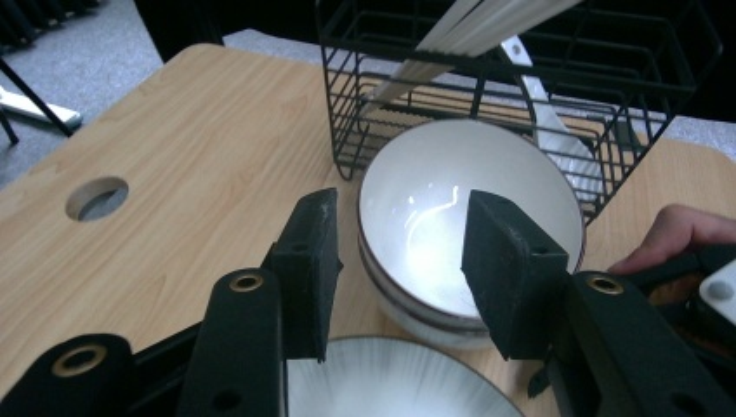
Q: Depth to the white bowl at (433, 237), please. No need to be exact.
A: Approx. 207 mm.
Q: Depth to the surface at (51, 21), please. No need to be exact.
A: Approx. 1771 mm.
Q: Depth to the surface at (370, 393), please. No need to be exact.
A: Approx. 205 mm.
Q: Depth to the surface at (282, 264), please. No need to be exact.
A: Approx. 67 mm.
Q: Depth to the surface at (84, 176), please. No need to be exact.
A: Approx. 333 mm.
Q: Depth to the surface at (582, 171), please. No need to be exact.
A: Approx. 257 mm.
